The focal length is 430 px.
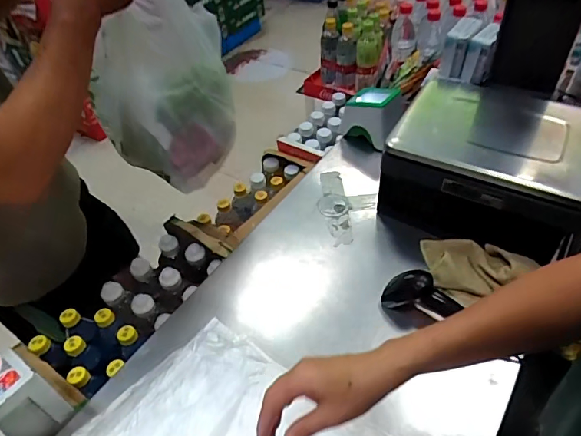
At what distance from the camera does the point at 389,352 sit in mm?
402

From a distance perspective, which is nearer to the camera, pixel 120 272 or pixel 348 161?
pixel 348 161

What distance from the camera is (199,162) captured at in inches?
31.59

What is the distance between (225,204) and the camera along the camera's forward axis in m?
1.02

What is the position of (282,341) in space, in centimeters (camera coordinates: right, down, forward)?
(-1.3, 20.1, 69.7)

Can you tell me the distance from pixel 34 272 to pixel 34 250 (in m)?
0.05

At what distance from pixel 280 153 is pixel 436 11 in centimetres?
68.9

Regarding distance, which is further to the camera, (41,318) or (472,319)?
(41,318)

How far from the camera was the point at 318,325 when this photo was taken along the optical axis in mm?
719

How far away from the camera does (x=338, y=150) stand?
1046 mm

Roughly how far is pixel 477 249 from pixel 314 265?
293mm

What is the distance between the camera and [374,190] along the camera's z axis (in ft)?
3.51

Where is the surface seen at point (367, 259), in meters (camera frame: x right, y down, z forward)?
(0.141, 0.077, 0.788)

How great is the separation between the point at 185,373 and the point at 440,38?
3.618 ft

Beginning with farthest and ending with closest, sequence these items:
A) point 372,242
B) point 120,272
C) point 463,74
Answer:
point 120,272, point 463,74, point 372,242

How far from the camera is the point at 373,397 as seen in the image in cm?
38.6

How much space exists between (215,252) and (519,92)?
27.96 inches

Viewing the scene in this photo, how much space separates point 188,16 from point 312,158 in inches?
21.00

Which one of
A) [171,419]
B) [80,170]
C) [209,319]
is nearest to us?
[171,419]

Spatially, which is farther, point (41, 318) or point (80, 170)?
point (80, 170)

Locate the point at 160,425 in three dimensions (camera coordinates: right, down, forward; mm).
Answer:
(-177, 285, 592)

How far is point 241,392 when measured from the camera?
24.02 inches

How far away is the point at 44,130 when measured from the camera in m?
0.52
